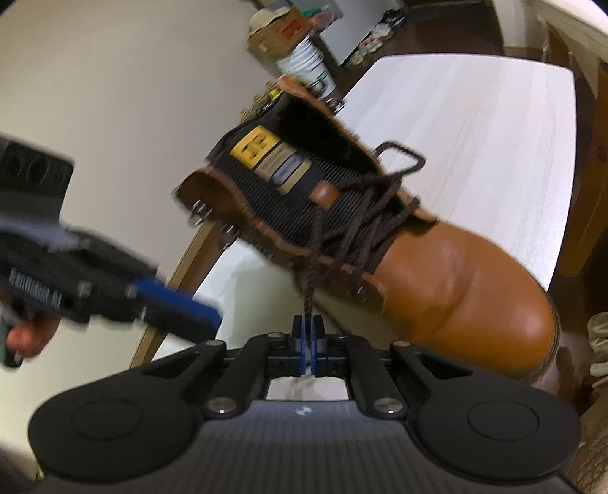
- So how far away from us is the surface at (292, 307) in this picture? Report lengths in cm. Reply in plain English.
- The range from the camera to the surface at (292, 307) is 29.5 centimeters.
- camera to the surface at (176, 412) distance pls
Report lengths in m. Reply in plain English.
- Along the camera's viewing axis, the surface at (176, 412) is 0.049 meters out.
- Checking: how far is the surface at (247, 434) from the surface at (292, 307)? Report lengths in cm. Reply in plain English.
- From the surface at (247, 434) to the surface at (292, 307) it is 25.0 centimeters.
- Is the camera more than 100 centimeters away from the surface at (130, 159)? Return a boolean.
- True
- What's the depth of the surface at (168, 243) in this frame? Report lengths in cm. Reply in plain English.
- Relative to the camera, the surface at (168, 243) sits at a depth of 163.7 centimeters.
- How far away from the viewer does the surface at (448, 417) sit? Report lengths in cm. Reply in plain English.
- Seen from the camera, the surface at (448, 417) lies at a depth of 4.7 centimeters.
